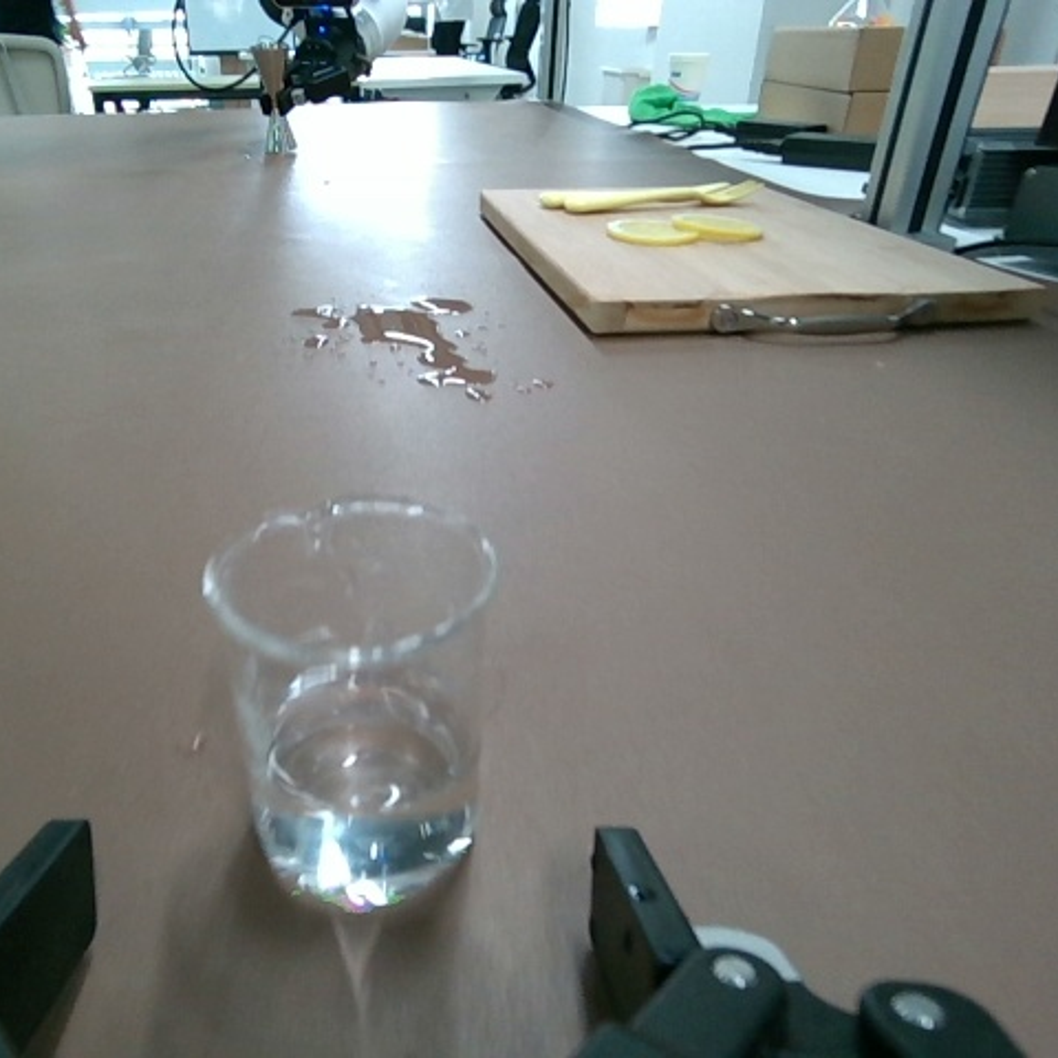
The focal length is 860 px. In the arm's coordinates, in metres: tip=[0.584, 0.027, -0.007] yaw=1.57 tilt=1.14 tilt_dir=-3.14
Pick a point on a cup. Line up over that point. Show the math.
Cup: at (349, 605)
Spot straight below the gripper: (350, 843)
Gap right in the picture ≈ -0.003 m
Gap up in the picture ≈ 0.080 m
Picture right, in the arm's axes = (cos(yaw), sin(yaw)) = (cos(1.57), sin(1.57)) = (0.001, 1.000)
Picture up, in the arm's axes = (-sin(yaw), cos(yaw)) = (-1.000, 0.001)
Move = gap right × picture right + gap up × picture up = -0.003 × (0.001, 1.000) + 0.080 × (-1.000, 0.001) = (-0.080, -0.003) m
New position = tip + move = (0.584, 0.027) + (-0.080, -0.003) = (0.504, 0.024) m
Distance to move = √((-0.080)² + (-0.003)²) = 0.080 m
Already lined up (within 0.02 m)? 0.080 ≥ 0.02, so no
